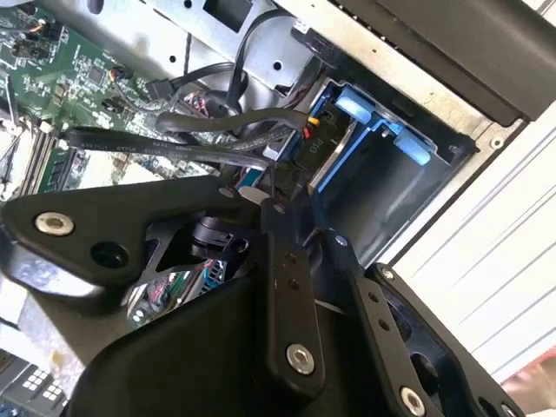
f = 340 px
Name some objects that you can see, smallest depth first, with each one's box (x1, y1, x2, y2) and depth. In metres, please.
- black sleeved cable: [227, 10, 291, 108]; 0.217 m
- black power connector: [145, 78, 175, 101]; 0.266 m
- black sleeved cable: [170, 63, 248, 89]; 0.272 m
- green circuit board: [0, 8, 158, 136]; 0.302 m

